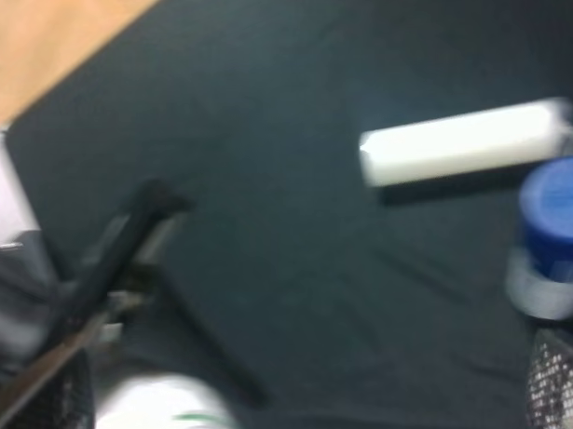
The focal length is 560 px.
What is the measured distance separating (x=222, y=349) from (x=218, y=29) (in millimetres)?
344

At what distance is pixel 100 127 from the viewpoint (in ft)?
2.038

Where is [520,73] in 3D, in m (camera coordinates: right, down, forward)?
(0.207, -0.126, 0.506)

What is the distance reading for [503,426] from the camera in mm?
417

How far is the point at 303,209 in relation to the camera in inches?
20.20

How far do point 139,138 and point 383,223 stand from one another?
0.906ft

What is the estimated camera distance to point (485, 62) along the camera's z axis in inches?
20.39

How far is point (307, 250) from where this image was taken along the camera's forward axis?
0.501m

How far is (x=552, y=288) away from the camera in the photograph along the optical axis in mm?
369

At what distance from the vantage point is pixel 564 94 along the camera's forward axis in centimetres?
49.0

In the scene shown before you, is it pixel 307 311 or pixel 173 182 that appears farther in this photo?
pixel 173 182

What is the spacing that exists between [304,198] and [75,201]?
0.837ft

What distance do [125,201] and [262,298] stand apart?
0.184 metres

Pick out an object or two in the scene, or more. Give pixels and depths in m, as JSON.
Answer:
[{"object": "blue-capped bottle", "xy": [551, 213], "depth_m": 0.281}, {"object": "plain cream-white tube", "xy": [464, 144], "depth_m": 0.440}]

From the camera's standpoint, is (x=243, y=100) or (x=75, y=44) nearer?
(x=243, y=100)

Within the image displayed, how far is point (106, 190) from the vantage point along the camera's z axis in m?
0.589

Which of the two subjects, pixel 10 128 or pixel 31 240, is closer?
pixel 31 240

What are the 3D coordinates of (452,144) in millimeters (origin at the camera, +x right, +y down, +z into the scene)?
(129, -54, 441)
